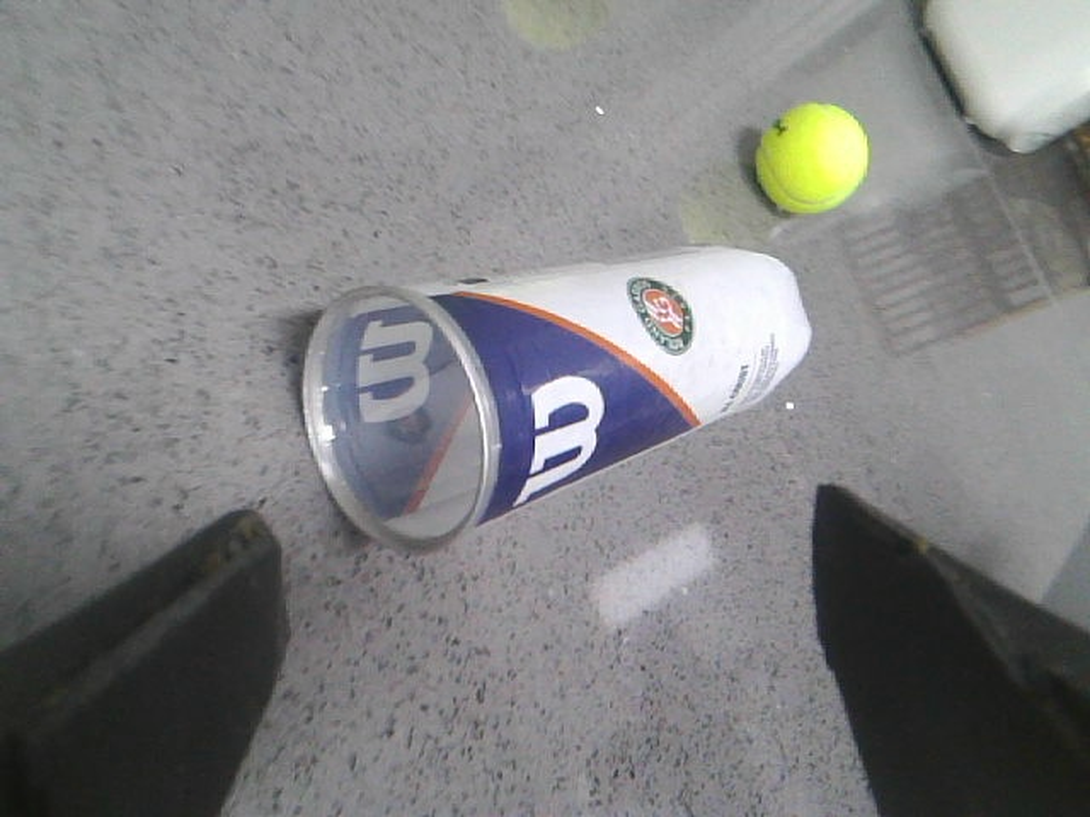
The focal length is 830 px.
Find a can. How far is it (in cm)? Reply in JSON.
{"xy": [550, 395], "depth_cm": 22.2}
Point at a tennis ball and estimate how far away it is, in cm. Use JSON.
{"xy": [811, 154], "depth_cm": 49.4}
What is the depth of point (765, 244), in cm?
50.6
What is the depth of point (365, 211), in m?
0.302
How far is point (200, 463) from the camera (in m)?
0.228
